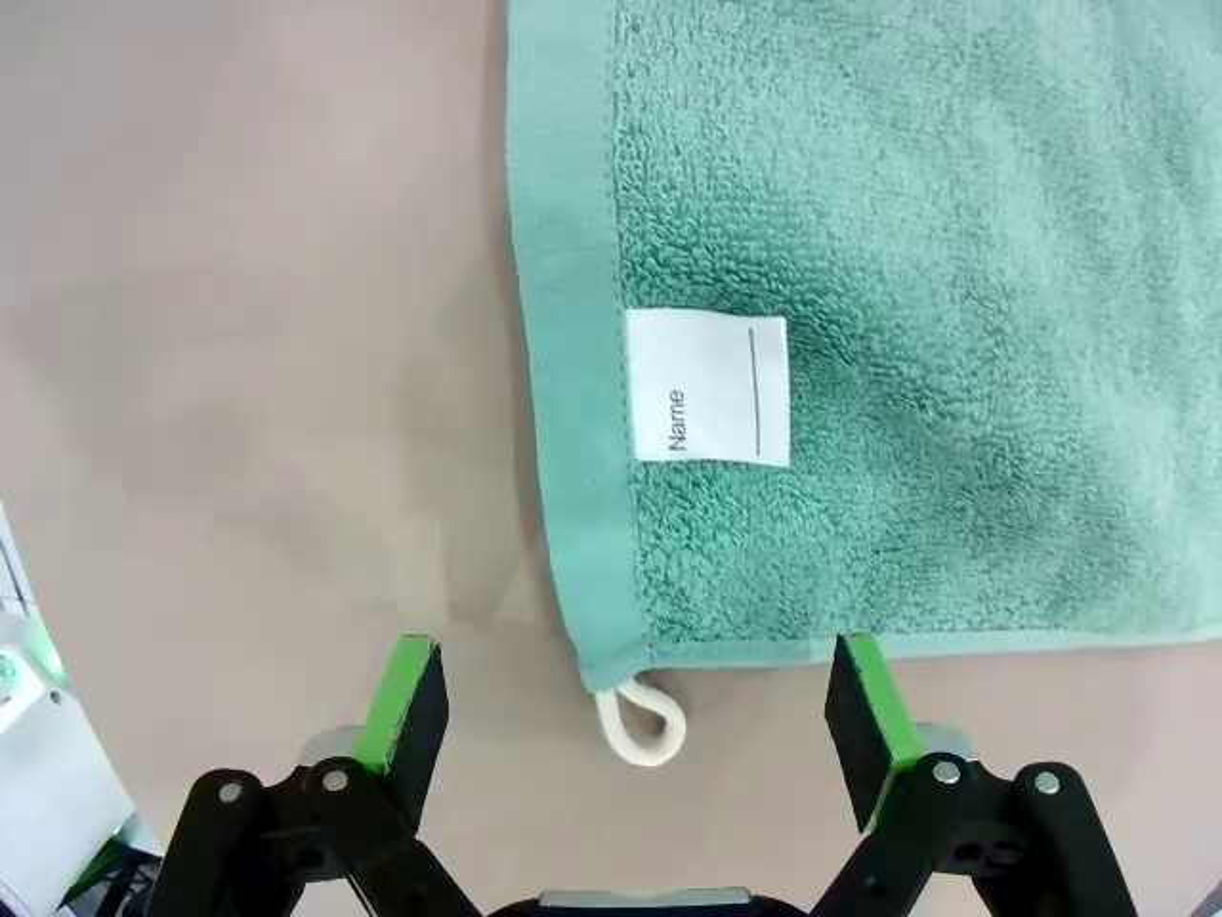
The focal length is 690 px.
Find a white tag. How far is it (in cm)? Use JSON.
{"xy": [707, 383], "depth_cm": 13.3}
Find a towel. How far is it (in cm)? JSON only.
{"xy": [934, 249], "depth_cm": 12.3}
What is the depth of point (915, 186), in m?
0.118
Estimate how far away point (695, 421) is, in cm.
13.6
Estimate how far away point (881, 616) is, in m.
0.155
